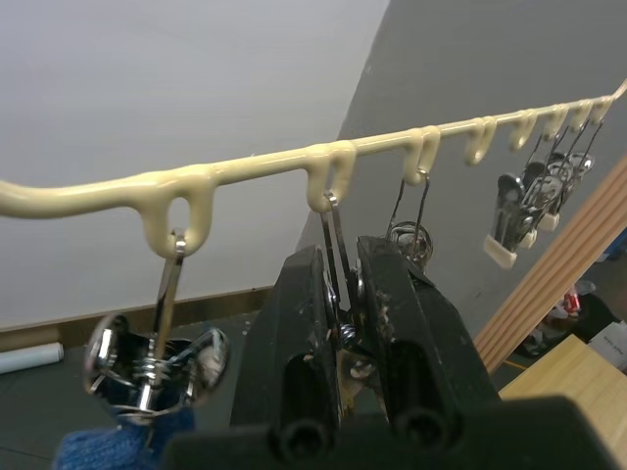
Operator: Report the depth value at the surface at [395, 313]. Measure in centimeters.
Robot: 7.0 cm.
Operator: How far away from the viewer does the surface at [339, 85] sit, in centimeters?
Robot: 83.9 cm.
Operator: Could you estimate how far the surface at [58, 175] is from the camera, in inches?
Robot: 25.9 in.
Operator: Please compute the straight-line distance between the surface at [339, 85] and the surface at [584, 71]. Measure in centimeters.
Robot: 46.4 cm.
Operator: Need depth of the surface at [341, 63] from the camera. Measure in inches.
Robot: 31.7 in.
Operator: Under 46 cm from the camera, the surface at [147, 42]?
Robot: Nope.
